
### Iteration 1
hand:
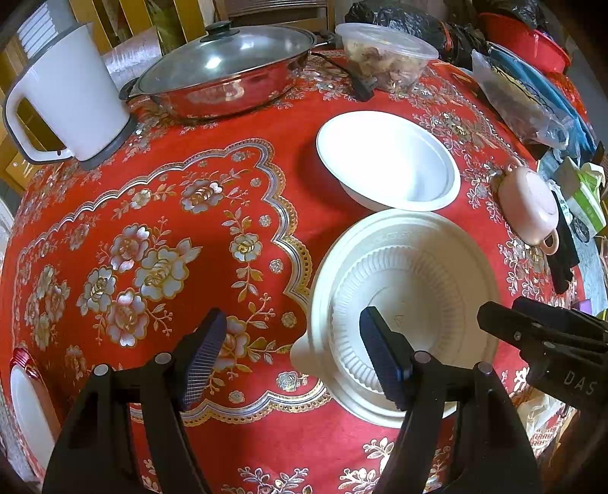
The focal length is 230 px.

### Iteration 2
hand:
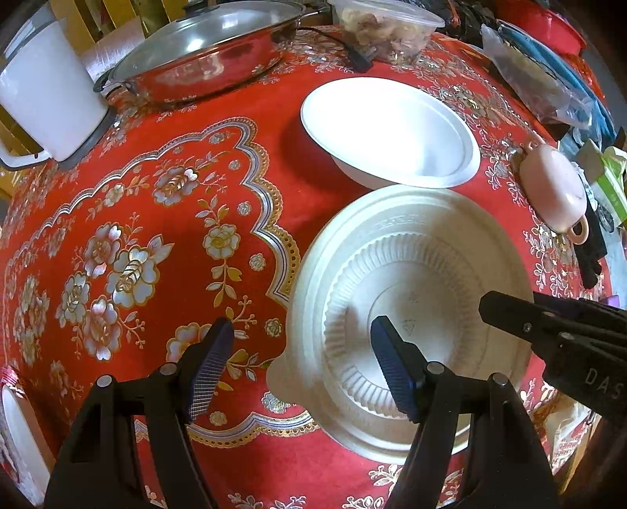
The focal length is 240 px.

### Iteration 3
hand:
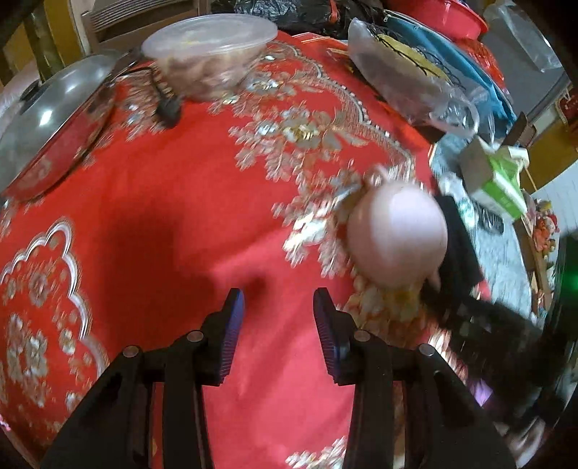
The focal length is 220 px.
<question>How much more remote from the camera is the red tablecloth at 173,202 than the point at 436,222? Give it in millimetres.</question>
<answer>29</answer>
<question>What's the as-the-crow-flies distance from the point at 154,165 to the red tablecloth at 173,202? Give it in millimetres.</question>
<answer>55</answer>
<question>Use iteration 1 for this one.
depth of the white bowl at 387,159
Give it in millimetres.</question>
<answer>213</answer>
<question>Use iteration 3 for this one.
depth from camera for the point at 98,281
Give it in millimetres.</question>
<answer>158</answer>
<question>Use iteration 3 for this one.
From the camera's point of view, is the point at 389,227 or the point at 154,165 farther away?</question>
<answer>point at 154,165</answer>
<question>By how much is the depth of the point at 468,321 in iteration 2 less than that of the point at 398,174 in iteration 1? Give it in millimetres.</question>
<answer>80</answer>
